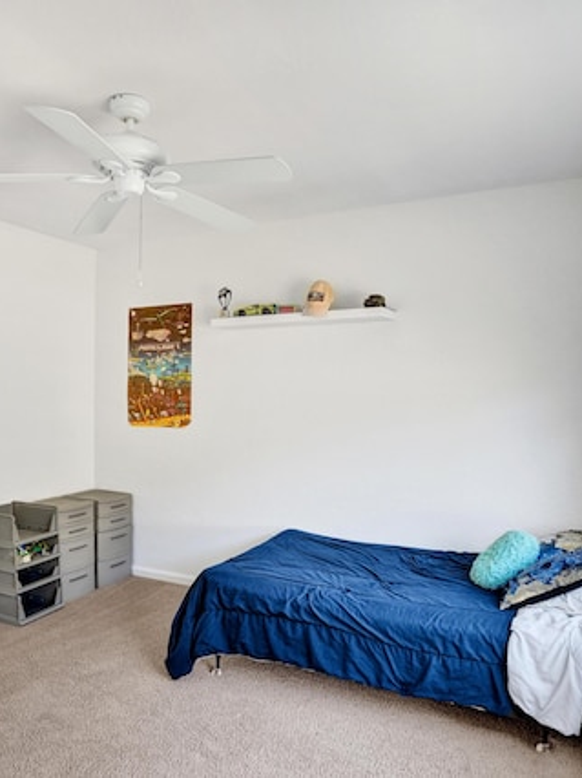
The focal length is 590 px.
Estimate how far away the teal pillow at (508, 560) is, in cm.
271.7
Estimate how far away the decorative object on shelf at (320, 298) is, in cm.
353.7
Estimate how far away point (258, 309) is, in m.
3.79
